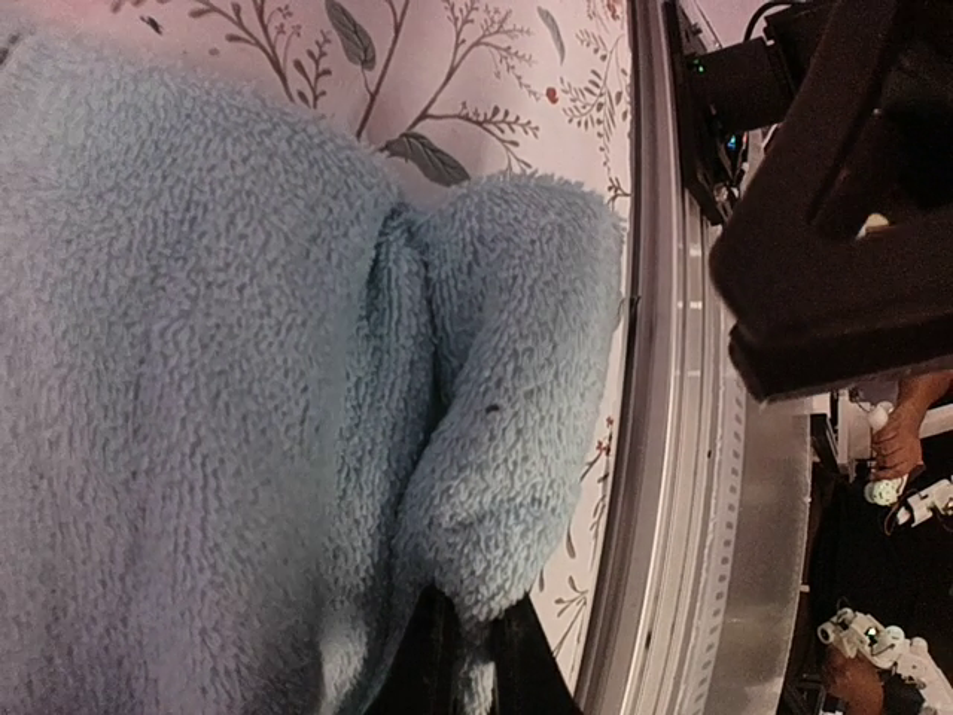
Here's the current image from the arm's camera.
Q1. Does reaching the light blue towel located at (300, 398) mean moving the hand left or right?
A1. left

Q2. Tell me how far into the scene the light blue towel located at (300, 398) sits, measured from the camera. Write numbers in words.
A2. three inches

